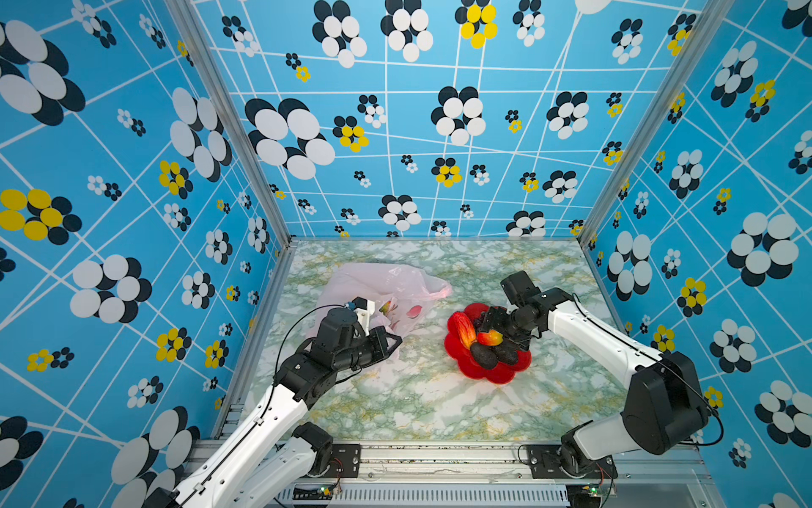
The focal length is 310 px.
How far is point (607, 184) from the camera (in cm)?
106.5
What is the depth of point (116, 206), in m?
0.57
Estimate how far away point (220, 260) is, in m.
0.88
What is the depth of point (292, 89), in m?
0.85
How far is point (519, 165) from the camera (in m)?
1.03
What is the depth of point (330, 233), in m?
1.25
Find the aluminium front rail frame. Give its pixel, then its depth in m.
(406, 475), 0.739 m
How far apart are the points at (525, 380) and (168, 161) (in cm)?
103.5
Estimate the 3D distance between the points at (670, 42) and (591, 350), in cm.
79.5
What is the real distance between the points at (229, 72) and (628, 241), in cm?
126.9
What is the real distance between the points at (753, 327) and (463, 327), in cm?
62.2
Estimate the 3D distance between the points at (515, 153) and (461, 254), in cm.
39.3
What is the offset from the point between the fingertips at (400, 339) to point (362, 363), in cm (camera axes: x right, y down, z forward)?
-7.4, 2.4, -10.4
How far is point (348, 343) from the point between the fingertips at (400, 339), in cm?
18.4
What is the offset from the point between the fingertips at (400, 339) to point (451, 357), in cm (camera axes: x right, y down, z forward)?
13.7, 8.3, 13.8
